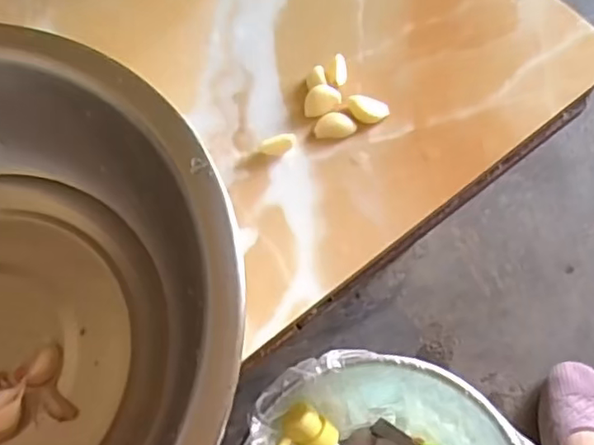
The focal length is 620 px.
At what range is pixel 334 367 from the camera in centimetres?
47.0

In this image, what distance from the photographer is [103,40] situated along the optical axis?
1.322ft

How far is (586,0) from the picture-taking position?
887 millimetres

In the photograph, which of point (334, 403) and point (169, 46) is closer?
point (169, 46)

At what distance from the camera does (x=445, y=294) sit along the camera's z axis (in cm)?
71.9

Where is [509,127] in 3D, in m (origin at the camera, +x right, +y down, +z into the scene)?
(0.127, -0.057, 0.367)

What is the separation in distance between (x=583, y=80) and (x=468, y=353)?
0.398m

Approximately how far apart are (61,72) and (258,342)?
16.3cm

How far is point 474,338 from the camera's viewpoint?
699mm

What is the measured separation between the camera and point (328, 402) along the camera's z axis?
479 millimetres

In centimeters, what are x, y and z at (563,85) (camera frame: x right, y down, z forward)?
(16.2, -8.3, 37.2)

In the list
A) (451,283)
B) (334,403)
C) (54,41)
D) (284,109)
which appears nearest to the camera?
(54,41)

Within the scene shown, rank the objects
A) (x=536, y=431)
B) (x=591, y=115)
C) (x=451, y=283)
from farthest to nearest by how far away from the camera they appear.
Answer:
(x=591, y=115) → (x=451, y=283) → (x=536, y=431)

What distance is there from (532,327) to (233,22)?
0.491 metres

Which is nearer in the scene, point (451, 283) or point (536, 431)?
point (536, 431)

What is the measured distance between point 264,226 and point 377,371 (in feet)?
0.623

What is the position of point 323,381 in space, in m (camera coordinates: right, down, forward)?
(0.020, 0.120, 0.469)

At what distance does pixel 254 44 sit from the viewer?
395 millimetres

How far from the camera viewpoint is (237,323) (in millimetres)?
240

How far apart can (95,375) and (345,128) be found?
19.1 cm

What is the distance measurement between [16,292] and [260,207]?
0.448 ft

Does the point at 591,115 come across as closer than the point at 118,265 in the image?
No

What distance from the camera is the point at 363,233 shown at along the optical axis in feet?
1.125
